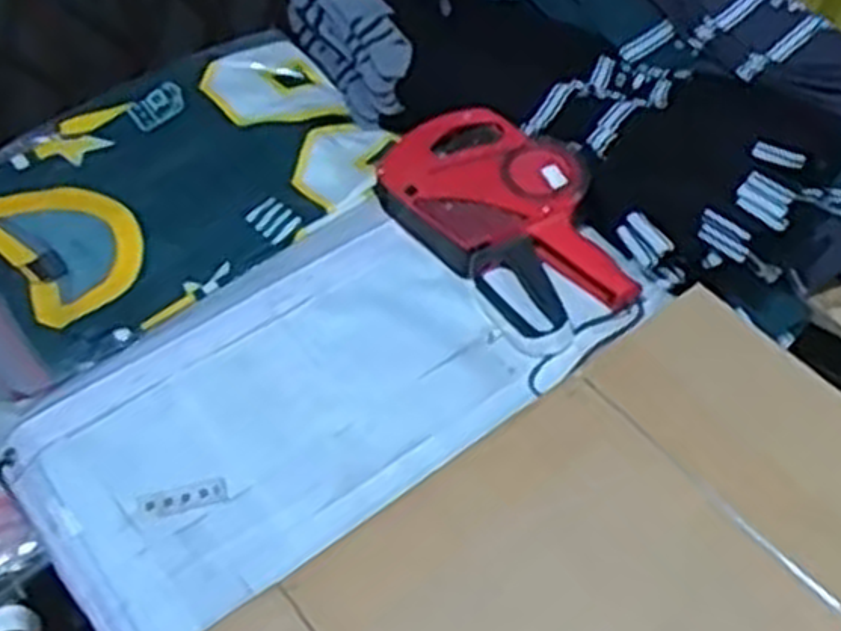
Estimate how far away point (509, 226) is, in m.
0.85
